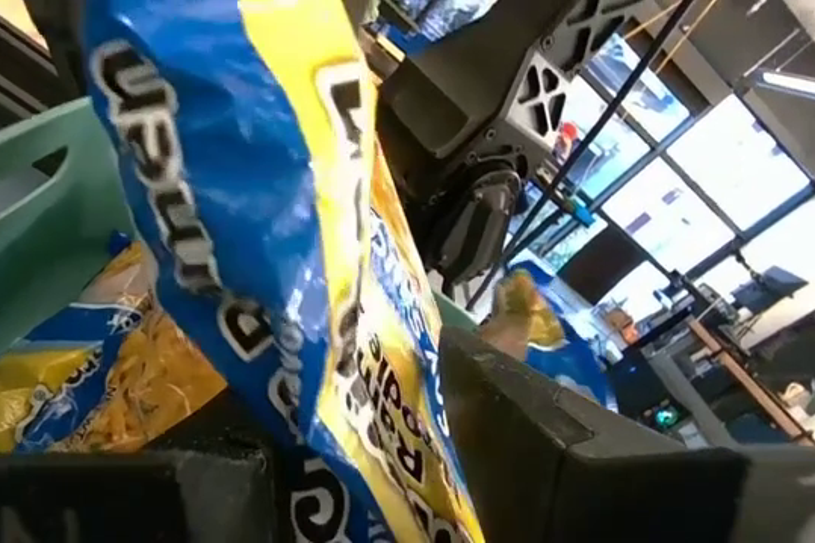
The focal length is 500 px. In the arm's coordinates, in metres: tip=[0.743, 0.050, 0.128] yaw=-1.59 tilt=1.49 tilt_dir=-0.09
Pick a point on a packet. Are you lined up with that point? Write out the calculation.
Packet: at (303, 303)
Where the gripper would land, going straight down: (389, 353)
Offset right in the picture ≈ -0.034 m
Offset up in the picture ≈ -0.038 m, ignoring height (the point only appears above the landing spot because of the viewpoint)
Picture right, in the arm's axes = (cos(yaw), sin(yaw)) = (cos(-1.59), sin(-1.59)) = (-0.019, -1.000)
Picture up, in the arm's axes = (-sin(yaw), cos(yaw)) = (1.000, -0.019)
Move = offset right × picture right + offset up × picture up = -0.034 × (-0.019, -1.000) + (-0.038) × (1.000, -0.019) = (-0.037, 0.035) m
Goal = tip + move = (0.743, 0.050) + (-0.037, 0.035) = (0.706, 0.085) m
Length of the move = √((-0.037)² + 0.035²) = 0.051 m
Lined up (within 0.02 m)? 0.051 ≥ 0.02, so no
